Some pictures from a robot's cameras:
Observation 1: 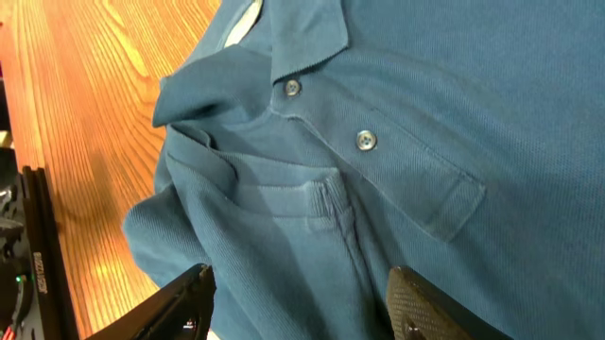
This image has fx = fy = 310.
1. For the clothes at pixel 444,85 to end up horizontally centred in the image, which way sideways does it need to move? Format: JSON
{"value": "left"}
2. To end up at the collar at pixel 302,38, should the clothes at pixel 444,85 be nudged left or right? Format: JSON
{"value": "left"}
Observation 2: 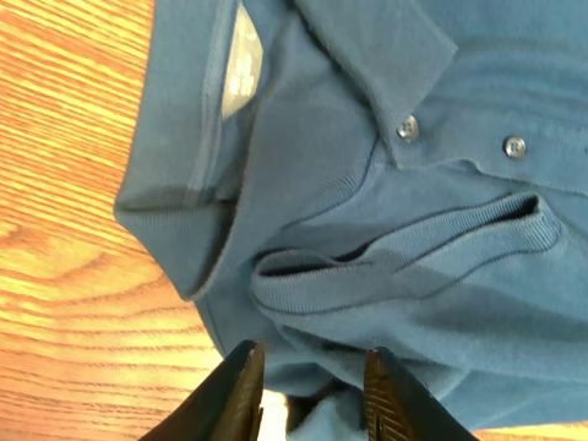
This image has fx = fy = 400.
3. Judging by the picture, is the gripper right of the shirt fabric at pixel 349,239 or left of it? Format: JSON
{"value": "left"}
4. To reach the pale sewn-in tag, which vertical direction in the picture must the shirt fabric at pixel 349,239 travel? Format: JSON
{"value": "up"}
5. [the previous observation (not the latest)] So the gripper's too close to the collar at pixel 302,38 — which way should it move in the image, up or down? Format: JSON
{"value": "down"}
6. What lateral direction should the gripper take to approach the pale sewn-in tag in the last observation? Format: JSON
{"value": "left"}
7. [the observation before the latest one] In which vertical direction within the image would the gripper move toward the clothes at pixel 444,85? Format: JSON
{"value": "up"}
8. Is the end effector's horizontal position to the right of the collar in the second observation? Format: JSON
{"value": false}
